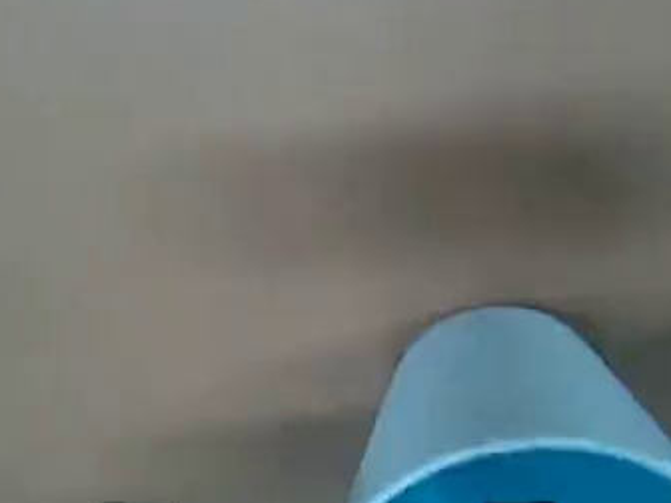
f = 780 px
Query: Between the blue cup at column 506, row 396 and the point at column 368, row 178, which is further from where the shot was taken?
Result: That would be the point at column 368, row 178.
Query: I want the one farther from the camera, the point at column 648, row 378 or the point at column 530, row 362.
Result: The point at column 648, row 378, I'd say.
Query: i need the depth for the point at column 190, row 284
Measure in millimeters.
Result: The camera is 204 millimetres from the point at column 190, row 284.
